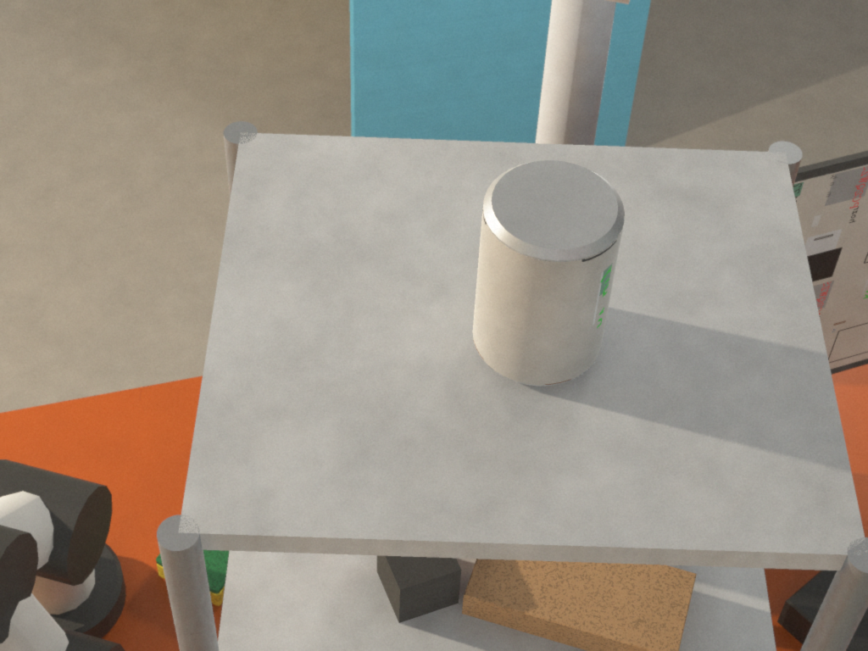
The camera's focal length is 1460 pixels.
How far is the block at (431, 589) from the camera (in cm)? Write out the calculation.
Physical size ≈ 4.8 cm
Endpoints: (384, 588), (458, 591)
Size in the image = sqrt((458 - 384)^2 + (591 - 588)^2) = 74 px
Depth = focal length * physical size / size in the image = 1460 * 4.8 / 74 = 94.7 cm
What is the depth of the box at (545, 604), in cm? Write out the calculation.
Physical size ≈ 14.2 cm
Endpoints: (463, 602), (687, 609)
Size in the image = sqrt((687 - 463)^2 + (609 - 602)^2) = 224 px
Depth = focal length * physical size / size in the image = 1460 * 14.2 / 224 = 92.6 cm
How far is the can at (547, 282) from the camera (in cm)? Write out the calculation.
Physical size ≈ 12.5 cm
Endpoints: (539, 385), (557, 161)
Size in the image = sqrt((557 - 539)^2 + (385 - 161)^2) = 225 px
Depth = focal length * physical size / size in the image = 1460 * 12.5 / 225 = 81.1 cm
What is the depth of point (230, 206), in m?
0.908
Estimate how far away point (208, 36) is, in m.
3.376
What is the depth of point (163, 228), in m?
2.968
